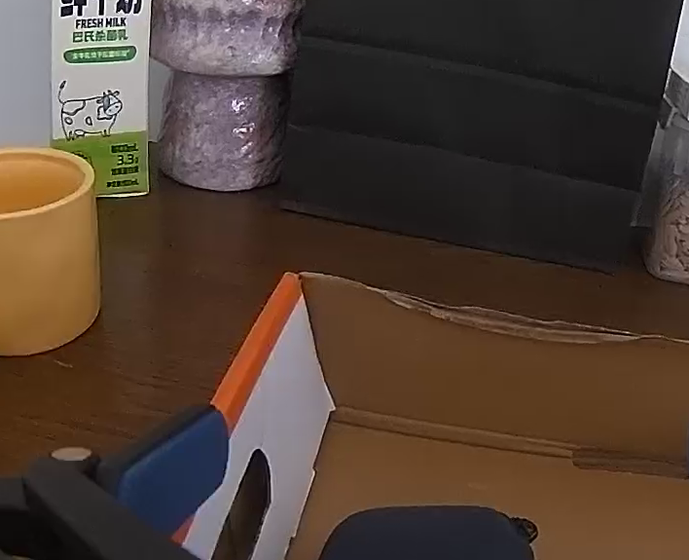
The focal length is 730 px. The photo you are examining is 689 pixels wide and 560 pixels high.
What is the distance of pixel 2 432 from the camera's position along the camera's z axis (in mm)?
287

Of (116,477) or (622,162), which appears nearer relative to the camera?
(116,477)

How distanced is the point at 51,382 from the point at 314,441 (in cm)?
13.1

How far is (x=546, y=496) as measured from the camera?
0.284 m

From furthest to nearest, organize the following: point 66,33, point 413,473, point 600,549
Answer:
point 66,33 > point 413,473 > point 600,549

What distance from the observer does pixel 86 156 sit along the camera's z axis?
1.593ft

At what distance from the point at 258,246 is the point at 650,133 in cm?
26.9

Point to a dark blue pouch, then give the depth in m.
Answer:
(431, 555), 0.214 m

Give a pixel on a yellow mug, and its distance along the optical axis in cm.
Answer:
[13,253], 30.9 cm

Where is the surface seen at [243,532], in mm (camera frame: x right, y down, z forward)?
(-33, 77, 214)

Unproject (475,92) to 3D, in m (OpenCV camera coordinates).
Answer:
(0.085, -0.125, 0.466)

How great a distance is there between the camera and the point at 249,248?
468 millimetres

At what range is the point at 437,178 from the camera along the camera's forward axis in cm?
49.4

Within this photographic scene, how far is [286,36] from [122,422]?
0.995 feet

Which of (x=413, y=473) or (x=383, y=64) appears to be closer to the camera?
(x=413, y=473)

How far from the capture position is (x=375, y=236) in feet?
1.660

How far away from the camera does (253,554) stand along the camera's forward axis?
21.9 centimetres

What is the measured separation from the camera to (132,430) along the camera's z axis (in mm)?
302

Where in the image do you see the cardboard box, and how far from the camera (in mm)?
[562,360], 288 mm
